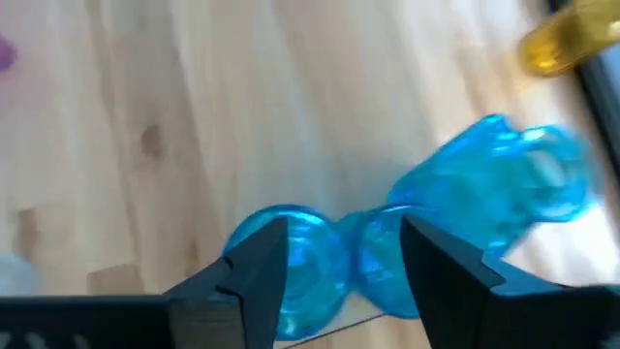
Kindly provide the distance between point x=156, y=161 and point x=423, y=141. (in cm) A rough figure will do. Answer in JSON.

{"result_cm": 24}

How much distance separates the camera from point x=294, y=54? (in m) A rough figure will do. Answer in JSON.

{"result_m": 0.27}

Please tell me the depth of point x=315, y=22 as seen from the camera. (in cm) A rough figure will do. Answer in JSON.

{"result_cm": 28}

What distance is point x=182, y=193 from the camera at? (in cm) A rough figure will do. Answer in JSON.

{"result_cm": 28}

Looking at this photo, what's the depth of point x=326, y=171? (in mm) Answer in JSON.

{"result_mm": 259}

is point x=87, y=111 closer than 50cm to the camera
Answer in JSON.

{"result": true}

